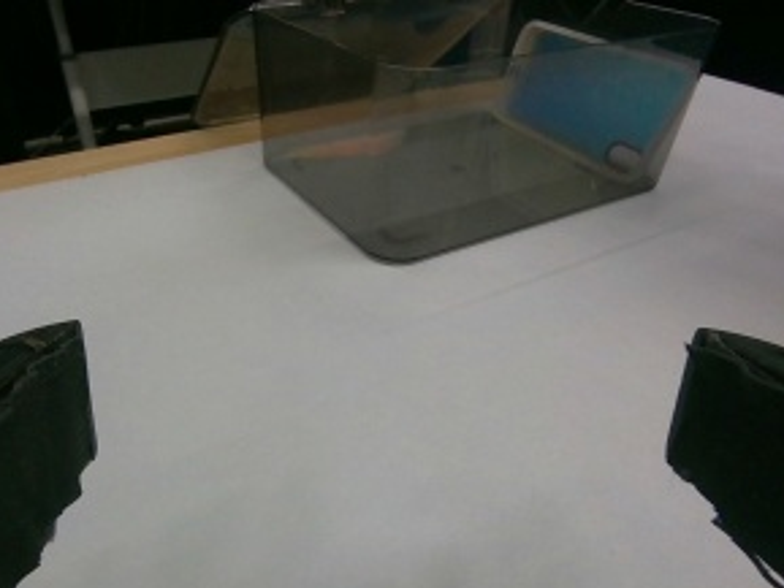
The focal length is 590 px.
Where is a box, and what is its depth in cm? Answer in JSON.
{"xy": [470, 117], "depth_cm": 27.0}
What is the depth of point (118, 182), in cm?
37.9
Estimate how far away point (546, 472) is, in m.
0.205
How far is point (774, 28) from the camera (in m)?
0.945
